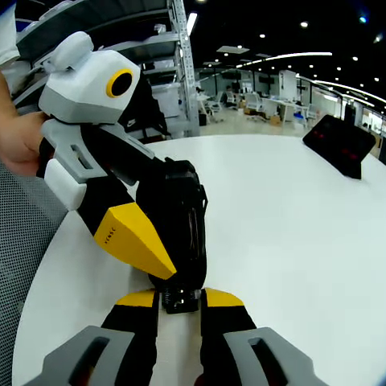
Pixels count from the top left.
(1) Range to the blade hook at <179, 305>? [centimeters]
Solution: It's roughly 11 centimeters from the lens.
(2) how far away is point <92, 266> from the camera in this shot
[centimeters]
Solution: It's 14 centimeters away.
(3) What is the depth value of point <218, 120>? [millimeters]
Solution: I'd estimate 3587 millimeters.
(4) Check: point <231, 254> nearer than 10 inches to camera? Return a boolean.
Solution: true
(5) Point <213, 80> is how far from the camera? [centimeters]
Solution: It's 453 centimeters away.
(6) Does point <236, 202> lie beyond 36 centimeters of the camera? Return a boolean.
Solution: false
